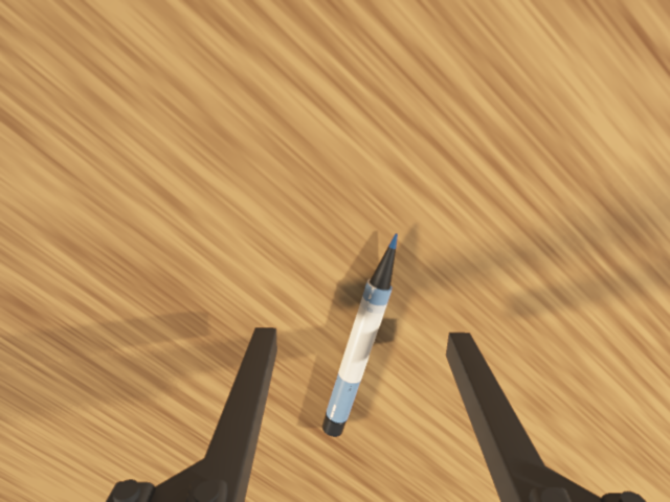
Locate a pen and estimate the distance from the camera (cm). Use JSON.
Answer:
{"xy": [360, 343], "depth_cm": 15.3}

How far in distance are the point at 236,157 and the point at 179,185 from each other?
0.021m

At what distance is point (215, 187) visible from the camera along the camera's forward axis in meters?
0.142

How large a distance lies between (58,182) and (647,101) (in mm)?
181

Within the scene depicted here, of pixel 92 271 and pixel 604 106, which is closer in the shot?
pixel 604 106

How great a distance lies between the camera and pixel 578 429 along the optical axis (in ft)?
0.573

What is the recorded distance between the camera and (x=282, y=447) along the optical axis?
184 mm

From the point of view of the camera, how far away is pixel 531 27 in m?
0.121

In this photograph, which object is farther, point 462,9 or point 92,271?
point 92,271

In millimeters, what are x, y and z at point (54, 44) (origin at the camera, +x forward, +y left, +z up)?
(127, 80, 59)

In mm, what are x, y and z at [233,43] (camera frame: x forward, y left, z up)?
(125, 29, 59)

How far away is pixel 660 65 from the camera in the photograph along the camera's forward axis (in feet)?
0.406

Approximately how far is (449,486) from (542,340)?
79 mm

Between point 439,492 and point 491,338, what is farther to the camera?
point 439,492

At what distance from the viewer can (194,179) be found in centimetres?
14.1

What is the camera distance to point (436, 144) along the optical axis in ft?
0.440

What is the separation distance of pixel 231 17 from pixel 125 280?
3.71 inches

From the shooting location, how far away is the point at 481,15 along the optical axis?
0.395 ft
